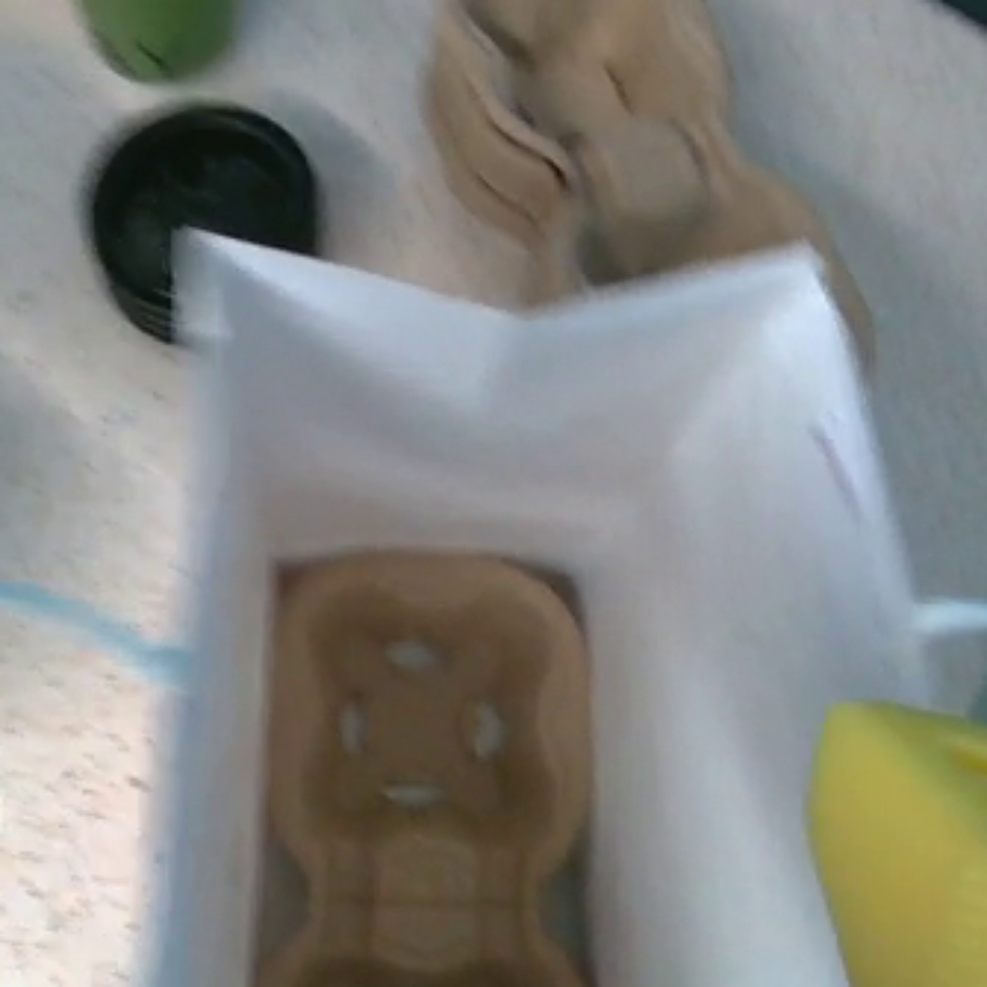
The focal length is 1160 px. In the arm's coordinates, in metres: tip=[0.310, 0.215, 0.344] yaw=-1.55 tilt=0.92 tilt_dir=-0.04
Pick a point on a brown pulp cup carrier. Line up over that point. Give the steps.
Brown pulp cup carrier: pixel (431, 735)
Spot straight below the gripper: (326, 869)
Gap right in the image ~ 0.037 m
Gap up in the image ~ 0.043 m
Image right, in the arm's axes = (cos(yaw), sin(yaw)) = (cos(-1.55), sin(-1.55)) = (0.021, -1.000)
Image up, in the arm's axes = (-sin(yaw), cos(yaw)) = (1.000, 0.021)
Move = gap right * image right + gap up * image up = 0.037 * (0.021, -1.000) + 0.043 * (1.000, 0.021) = (0.044, -0.036) m
Target = tip + move = (0.310, 0.215) + (0.044, -0.036) = (0.354, 0.179) m
Length of the move = sqrt(0.044**2 + (-0.036)**2) = 0.057 m
Lined up before the move (within 0.02 m)? 0.057 >= 0.02, so no
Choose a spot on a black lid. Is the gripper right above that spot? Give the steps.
Black lid: pixel (210, 166)
Spot straight below the gripper: (326, 869)
Gap right in the image ~ -0.050 m
Gap up in the image ~ 0.253 m
Image right, in the arm's axes = (cos(yaw), sin(yaw)) = (cos(-1.55), sin(-1.55)) = (0.021, -1.000)
Image up, in the arm's axes = (-sin(yaw), cos(yaw)) = (1.000, 0.021)
Move = gap right * image right + gap up * image up = -0.050 * (0.021, -1.000) + 0.253 * (1.000, 0.021) = (0.252, 0.055) m
Target = tip + move = (0.310, 0.215) + (0.252, 0.055) = (0.562, 0.270) m
Length of the move = sqrt(0.252**2 + 0.055**2) = 0.258 m
Lined up (within 0.02 m)? 0.258 >= 0.02, so no
